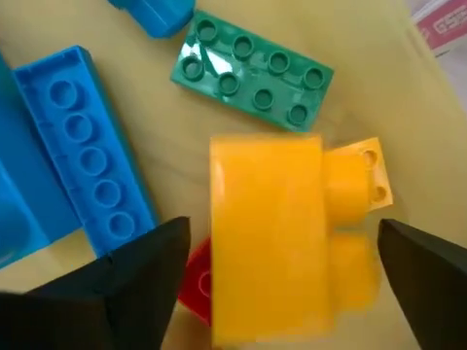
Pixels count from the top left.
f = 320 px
1. Give me the depth of the yellow brick.
A. 4 inches
B. 2 inches
C. 3 inches
A
